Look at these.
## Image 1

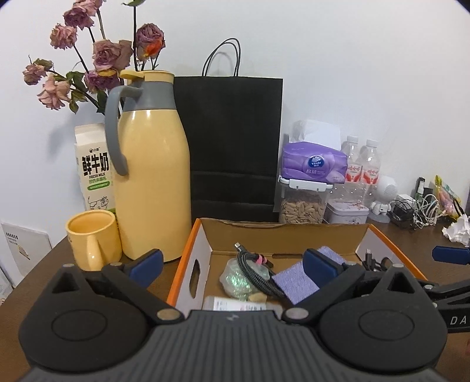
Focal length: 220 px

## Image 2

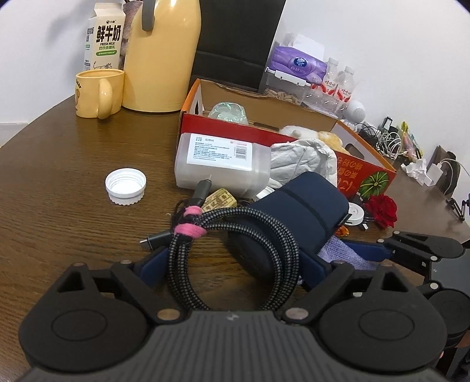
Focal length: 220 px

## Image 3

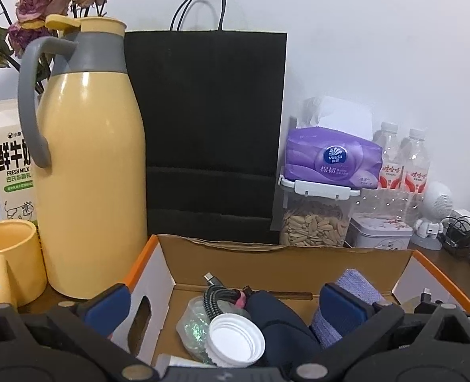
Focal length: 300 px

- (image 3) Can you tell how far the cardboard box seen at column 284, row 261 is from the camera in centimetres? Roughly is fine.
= 33
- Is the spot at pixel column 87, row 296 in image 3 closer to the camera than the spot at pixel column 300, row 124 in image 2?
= yes
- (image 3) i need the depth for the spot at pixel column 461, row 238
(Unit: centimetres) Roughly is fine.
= 50
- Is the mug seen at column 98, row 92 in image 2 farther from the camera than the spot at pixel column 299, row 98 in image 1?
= no
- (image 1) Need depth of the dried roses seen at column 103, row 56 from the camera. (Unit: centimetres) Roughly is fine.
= 27
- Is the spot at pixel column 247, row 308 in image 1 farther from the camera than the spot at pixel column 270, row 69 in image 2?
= no
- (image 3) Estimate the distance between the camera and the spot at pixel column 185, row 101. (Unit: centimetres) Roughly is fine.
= 39
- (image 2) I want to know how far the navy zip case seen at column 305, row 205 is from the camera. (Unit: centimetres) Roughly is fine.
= 19
